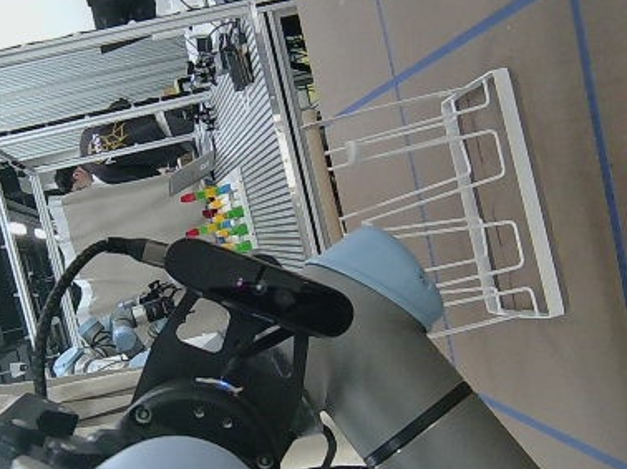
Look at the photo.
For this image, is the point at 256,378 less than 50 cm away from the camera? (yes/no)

Yes.

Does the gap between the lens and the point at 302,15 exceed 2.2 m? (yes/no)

No.

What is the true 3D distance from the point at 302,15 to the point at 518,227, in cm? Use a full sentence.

The 3D distance between the point at 302,15 and the point at 518,227 comes to 72.0 cm.

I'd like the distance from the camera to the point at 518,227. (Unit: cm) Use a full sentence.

Seen from the camera, the point at 518,227 lies at a depth of 75.4 cm.

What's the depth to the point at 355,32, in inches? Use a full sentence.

The depth of the point at 355,32 is 42.9 in.

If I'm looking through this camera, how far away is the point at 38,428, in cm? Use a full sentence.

Relative to the camera, the point at 38,428 sits at a depth of 23.9 cm.

